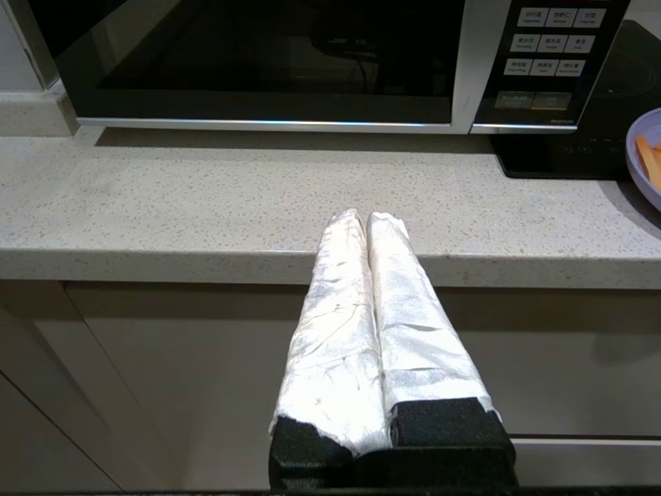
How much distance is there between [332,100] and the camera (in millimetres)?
402

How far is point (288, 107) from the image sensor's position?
1.333 ft

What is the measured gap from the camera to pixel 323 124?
41.5cm

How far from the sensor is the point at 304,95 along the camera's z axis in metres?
0.400

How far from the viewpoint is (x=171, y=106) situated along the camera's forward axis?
1.357ft

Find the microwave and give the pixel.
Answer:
[292,62]
